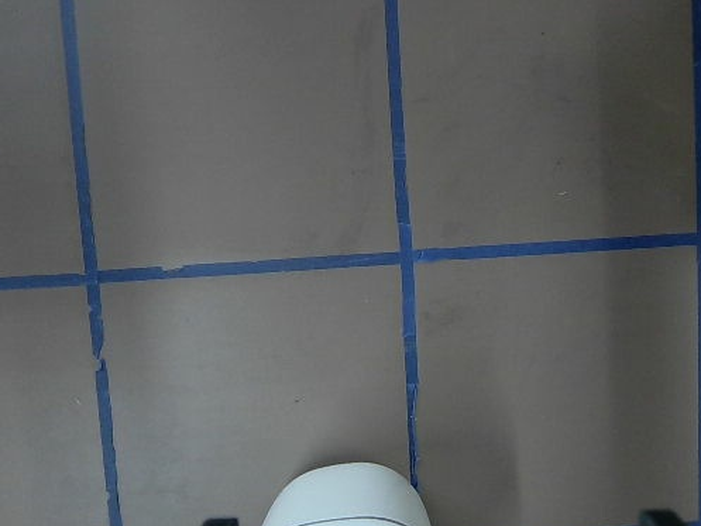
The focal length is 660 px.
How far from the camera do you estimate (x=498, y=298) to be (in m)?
0.510

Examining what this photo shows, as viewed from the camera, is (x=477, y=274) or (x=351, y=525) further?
(x=477, y=274)

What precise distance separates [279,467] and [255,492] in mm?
29

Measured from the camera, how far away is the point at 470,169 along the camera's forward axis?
1.654 ft

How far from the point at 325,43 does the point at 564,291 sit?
0.868 ft

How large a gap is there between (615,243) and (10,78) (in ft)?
1.557

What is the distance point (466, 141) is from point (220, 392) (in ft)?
0.898

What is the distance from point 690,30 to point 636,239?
163 millimetres

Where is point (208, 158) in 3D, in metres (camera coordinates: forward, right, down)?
(0.508, -0.108, -0.079)

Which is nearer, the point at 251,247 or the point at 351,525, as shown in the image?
the point at 351,525

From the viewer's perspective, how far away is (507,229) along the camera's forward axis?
1.662 feet

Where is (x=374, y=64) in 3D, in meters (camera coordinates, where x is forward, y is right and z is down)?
(0.501, 0.018, -0.149)

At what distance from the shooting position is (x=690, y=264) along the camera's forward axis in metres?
0.505

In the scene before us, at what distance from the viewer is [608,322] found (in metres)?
0.509

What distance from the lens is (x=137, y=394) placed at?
522 millimetres

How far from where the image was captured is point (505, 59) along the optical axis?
49.8 cm

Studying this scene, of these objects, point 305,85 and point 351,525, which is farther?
point 305,85

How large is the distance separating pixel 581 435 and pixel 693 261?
16.4 centimetres

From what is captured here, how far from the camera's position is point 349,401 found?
20.41 inches

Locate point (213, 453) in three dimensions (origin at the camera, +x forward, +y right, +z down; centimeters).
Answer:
(52.4, -10.9, 15.2)

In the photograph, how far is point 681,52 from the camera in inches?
19.47
